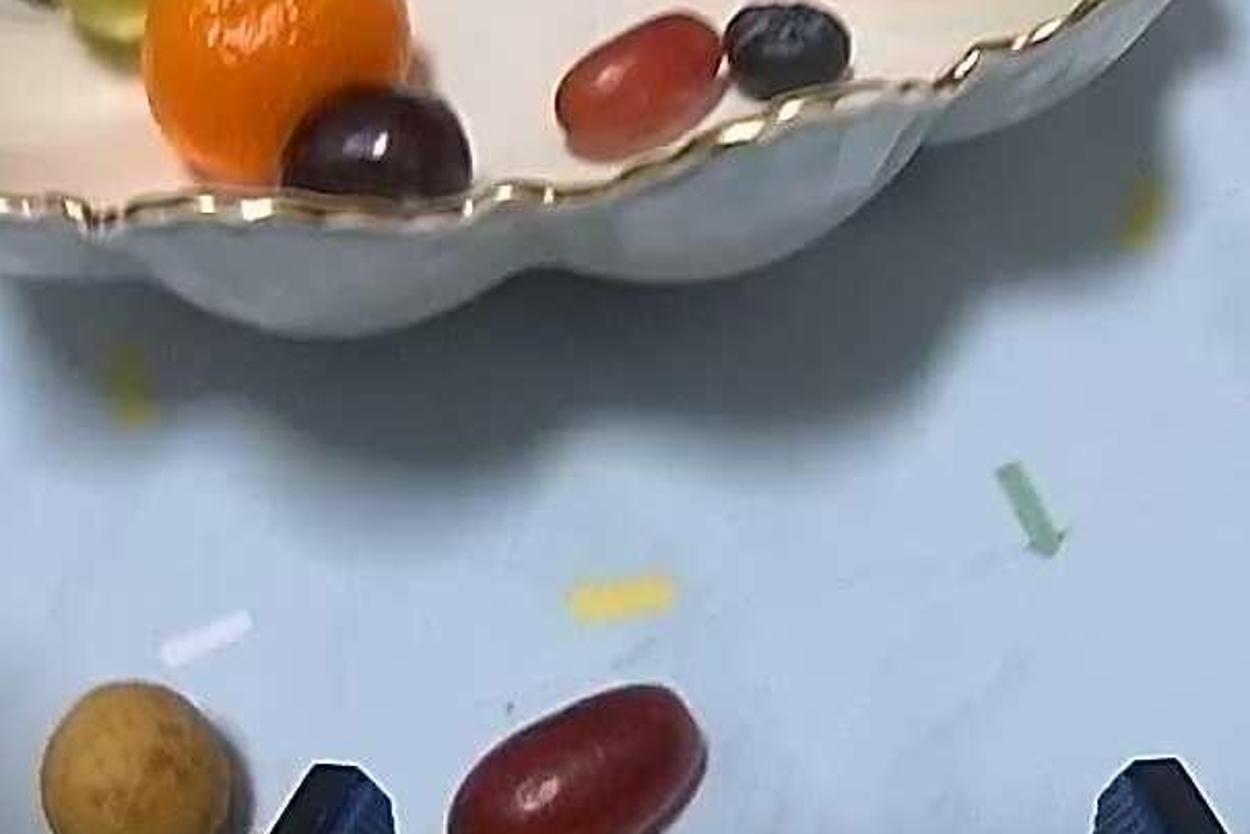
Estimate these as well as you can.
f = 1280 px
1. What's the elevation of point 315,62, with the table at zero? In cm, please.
3.2
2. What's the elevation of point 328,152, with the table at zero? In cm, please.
3.1
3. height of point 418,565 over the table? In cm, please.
0.0
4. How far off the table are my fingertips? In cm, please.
2.8
